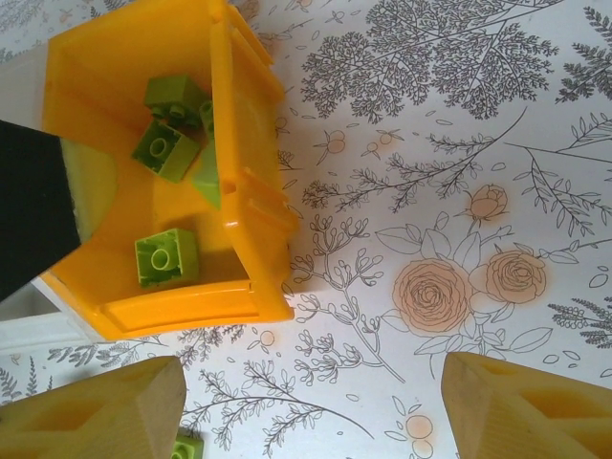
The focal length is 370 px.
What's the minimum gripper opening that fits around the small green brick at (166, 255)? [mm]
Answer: 36mm.
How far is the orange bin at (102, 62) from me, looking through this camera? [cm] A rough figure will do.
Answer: 23cm.
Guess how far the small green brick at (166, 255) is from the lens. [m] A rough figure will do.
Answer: 0.23m.
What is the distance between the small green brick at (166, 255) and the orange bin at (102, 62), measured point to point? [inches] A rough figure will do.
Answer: 5in.
